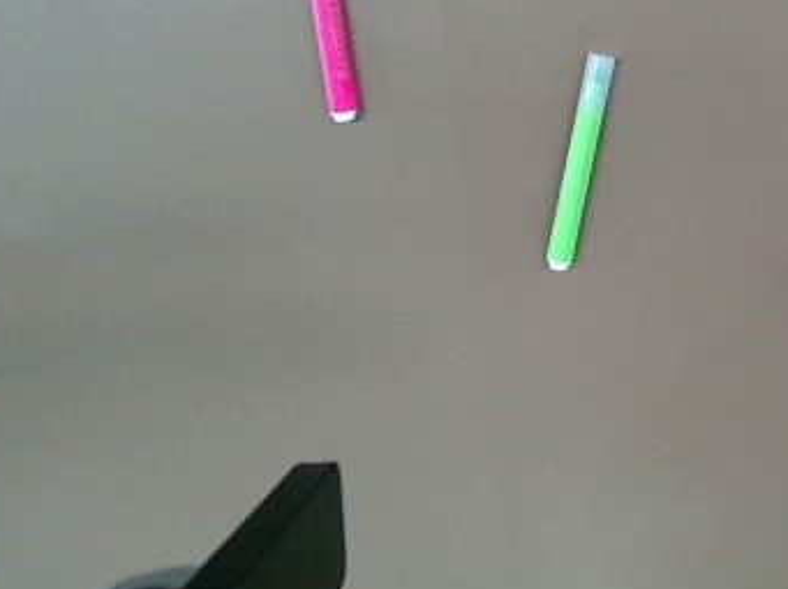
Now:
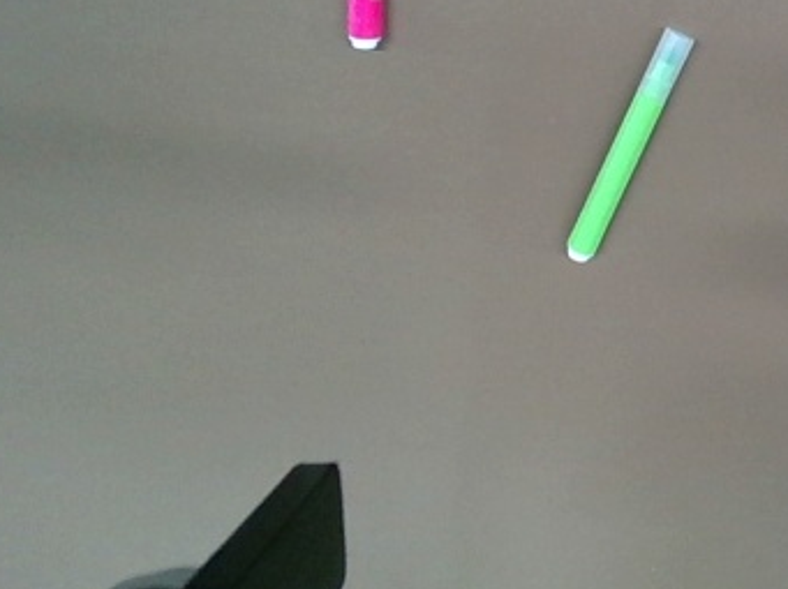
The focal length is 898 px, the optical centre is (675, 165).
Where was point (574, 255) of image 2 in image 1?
[554, 265]
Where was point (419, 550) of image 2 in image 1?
[476, 571]
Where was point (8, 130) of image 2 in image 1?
[70, 250]
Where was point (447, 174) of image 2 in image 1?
[433, 216]
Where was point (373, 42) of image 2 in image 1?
[351, 114]
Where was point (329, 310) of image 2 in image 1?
[357, 358]
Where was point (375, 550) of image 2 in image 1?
[438, 578]
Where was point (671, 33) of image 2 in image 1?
[593, 56]
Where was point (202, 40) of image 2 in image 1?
[214, 142]
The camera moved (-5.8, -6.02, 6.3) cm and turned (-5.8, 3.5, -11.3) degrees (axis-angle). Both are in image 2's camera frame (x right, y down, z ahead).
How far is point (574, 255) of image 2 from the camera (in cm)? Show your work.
In image 1: (554, 265)
Lens distortion: small
Without the rotation = (554, 265) rotated by (5.8, -3.5, 11.3) degrees = (490, 144)
Disparity in y = 144 - 255 = -111 px
Pixels from centre = 144 - 165 = -21 px
Depth = (focal length × move down - pixels from centre × move ahead) / disparity = (898 × (-6.02) - (-21) × 6.3) / (-111) = (-5405.96 - (-132.3)) / (-111) = -5273.66 / (-111) = 47.5 cm
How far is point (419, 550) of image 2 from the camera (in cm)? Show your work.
In image 1: (476, 571)
Lens distortion: small
Without the rotation = (476, 571) rotated by (5.8, -3.5, 11.3) degrees = (360, 422)
Disparity in y = 422 - 550 = -128 px
Pixels from centre = 422 - 165 = 257 px
Depth = (focal length × move down - pixels from centre × move ahead) / disparity = (898 × (-6.02) - 257 × 6.3) / (-128) = (-5405.96 - 1619.1) / (-128) = -7025.06 / (-128) = 54.9 cm
